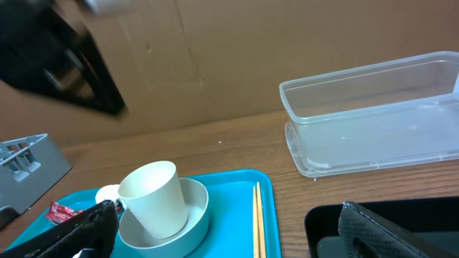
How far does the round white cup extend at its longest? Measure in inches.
4.0
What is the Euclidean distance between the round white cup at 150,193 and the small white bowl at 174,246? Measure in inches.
2.6
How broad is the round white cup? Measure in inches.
2.7
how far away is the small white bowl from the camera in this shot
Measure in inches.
10.6
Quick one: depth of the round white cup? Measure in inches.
10.7
